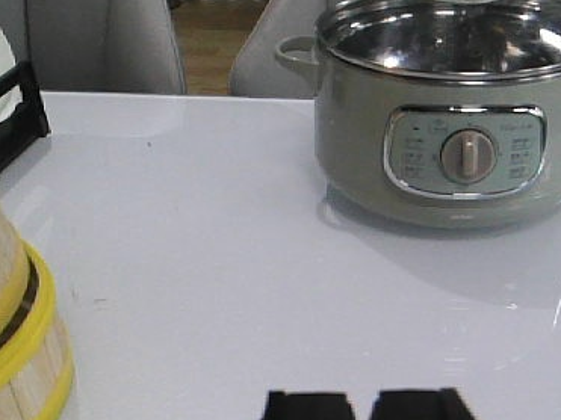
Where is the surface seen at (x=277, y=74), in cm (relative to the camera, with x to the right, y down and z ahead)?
(-0.3, -16.7, 93.6)

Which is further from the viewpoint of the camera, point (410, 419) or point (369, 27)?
point (369, 27)

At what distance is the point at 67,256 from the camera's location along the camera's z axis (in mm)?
610

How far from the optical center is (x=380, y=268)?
0.57m

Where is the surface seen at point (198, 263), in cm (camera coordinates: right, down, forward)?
(-6.3, 4.2, 59.0)

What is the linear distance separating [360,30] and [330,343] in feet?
0.91

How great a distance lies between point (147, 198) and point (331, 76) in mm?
210

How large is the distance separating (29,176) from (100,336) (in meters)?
0.27

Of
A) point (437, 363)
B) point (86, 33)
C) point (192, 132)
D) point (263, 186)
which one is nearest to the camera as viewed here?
point (437, 363)

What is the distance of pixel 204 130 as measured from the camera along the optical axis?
803mm

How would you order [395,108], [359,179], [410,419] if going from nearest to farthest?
[410,419]
[395,108]
[359,179]

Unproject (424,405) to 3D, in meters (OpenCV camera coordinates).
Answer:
(0.022, 0.030, 0.110)

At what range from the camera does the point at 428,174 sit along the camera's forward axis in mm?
550

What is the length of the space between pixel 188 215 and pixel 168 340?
168 mm

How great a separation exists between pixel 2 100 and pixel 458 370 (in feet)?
1.68

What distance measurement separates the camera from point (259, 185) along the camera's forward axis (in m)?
0.70

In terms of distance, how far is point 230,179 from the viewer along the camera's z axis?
71.0 cm

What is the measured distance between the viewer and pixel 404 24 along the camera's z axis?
61.6 centimetres

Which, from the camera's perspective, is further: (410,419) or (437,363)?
(437,363)

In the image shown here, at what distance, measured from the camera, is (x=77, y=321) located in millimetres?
536

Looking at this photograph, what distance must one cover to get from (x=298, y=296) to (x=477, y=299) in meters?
0.13

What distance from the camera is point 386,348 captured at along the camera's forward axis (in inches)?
19.09

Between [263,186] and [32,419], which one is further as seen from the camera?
[263,186]
